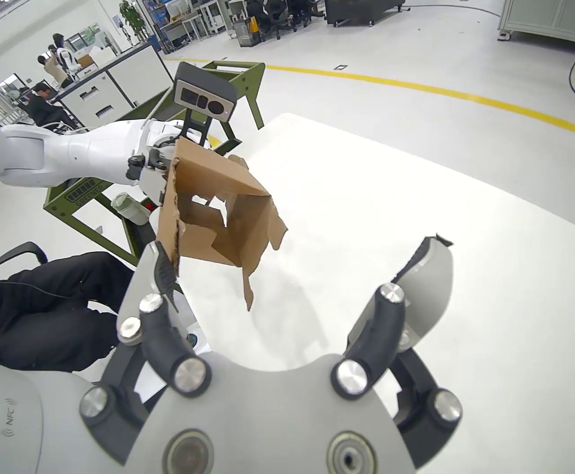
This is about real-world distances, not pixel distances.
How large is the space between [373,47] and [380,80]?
0.934 meters

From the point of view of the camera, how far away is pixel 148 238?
0.829 m

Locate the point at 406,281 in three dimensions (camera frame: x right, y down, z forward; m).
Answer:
(0.048, 0.019, 0.077)

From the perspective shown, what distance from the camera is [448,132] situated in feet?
4.346

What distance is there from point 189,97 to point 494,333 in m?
0.503

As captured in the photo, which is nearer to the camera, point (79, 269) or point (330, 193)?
point (330, 193)

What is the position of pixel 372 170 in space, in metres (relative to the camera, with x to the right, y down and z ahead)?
(0.229, -0.144, 0.500)

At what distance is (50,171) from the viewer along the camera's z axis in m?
0.369

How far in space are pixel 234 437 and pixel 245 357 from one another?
0.365 metres

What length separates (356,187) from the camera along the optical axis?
1.604ft

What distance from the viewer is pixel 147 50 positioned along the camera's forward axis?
1.346 meters

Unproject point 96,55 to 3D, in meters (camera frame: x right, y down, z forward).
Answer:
(-2.320, -2.307, 2.609)

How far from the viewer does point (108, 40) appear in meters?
4.279

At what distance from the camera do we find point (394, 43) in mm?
2322

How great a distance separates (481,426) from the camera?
0.760 feet

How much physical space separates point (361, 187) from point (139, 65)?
170.5cm

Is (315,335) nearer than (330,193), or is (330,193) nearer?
(315,335)

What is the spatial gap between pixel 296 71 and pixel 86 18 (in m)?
4.963

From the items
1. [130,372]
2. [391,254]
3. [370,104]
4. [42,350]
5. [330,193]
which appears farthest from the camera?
[370,104]

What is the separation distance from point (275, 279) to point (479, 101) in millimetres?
2049

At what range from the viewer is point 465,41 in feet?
6.312

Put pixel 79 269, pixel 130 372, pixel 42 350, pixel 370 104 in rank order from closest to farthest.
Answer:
pixel 130 372
pixel 42 350
pixel 79 269
pixel 370 104

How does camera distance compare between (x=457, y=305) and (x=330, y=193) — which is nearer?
(x=457, y=305)
